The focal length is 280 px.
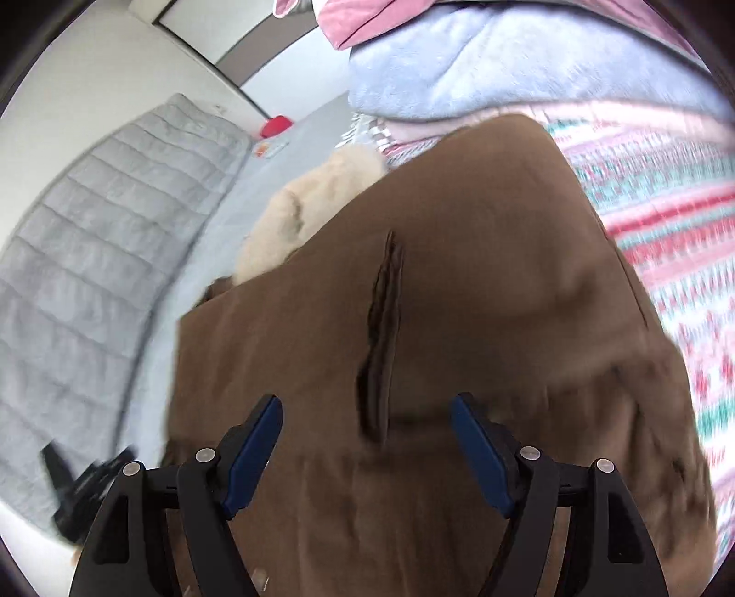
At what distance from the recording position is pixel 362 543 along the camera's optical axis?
5.58 inches

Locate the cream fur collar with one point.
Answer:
(313, 216)

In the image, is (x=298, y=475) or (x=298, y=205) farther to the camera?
(x=298, y=205)

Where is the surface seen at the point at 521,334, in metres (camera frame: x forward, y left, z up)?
(0.137, -0.082, -0.007)

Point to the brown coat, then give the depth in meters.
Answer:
(483, 276), 0.163 meters

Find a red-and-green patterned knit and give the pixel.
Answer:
(666, 230)

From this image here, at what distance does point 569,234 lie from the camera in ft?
0.447

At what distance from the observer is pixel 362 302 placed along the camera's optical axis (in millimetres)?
207

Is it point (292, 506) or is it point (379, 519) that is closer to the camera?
point (379, 519)

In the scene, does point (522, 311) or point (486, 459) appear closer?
point (486, 459)

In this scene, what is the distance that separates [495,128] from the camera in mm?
195

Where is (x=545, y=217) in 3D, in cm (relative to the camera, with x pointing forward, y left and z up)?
(14.9, -11.4, 6.7)

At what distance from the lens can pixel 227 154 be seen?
1.029m

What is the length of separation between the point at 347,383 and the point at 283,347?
0.264 feet

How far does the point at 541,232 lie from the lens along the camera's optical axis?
5.82 inches

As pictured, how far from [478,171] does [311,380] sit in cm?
21.3

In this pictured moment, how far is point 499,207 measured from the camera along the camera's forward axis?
17.1 cm

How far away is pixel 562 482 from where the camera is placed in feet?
0.189

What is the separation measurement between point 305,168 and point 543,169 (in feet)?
1.782

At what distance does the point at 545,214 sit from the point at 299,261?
0.741 feet

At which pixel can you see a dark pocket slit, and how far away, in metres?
(381, 340), 0.184 metres

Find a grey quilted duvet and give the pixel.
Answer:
[92, 239]
